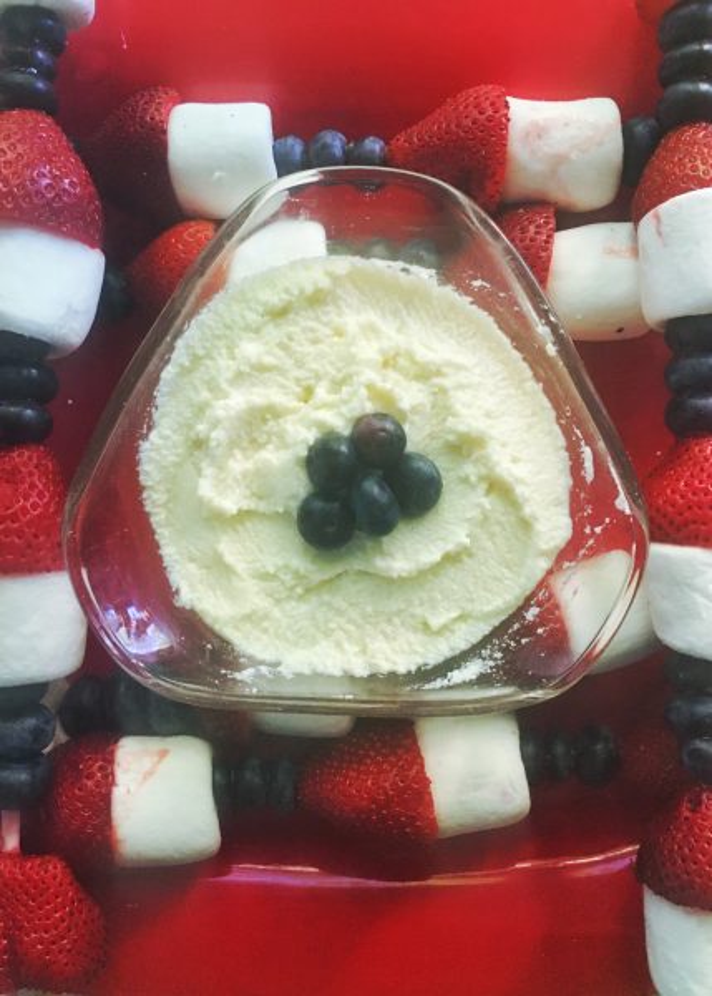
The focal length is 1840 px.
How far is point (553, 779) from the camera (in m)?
0.44
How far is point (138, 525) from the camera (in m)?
0.43
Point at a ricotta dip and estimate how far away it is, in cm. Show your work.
Pixel: (312, 390)
Edge pixels: (176, 347), (528, 593)
Span in the image = sqrt((528 - 176)**2 + (593 - 347)**2) = 429 px
True span ~ 9.8 cm
Depth = focal length * true span / span in the image = 1840 * 9.8 / 429 = 42.0 cm
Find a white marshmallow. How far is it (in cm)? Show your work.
Pixel: (163, 802)
Edge pixels: (161, 737), (165, 864)
Span in the image = sqrt((165 - 161)**2 + (864 - 737)**2) = 127 px
True span ~ 2.9 cm
Depth = focal length * true span / span in the image = 1840 * 2.9 / 127 = 42.0 cm
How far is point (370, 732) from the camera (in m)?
0.43
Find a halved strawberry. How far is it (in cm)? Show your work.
Pixel: (460, 143)
Edge pixels: (390, 165), (508, 128)
Span in the image = sqrt((508 - 390)**2 + (165 - 128)**2) = 124 px
True span ~ 2.9 cm
Depth = focal length * true span / span in the image = 1840 * 2.9 / 124 = 43.0 cm
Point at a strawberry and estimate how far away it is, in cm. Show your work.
Pixel: (136, 155)
Edge pixels: (136, 93), (138, 213)
Span in the image = sqrt((138 - 136)**2 + (213 - 93)**2) = 120 px
True span ~ 2.9 cm
Depth = focal length * true span / span in the image = 1840 * 2.9 / 120 = 44.5 cm
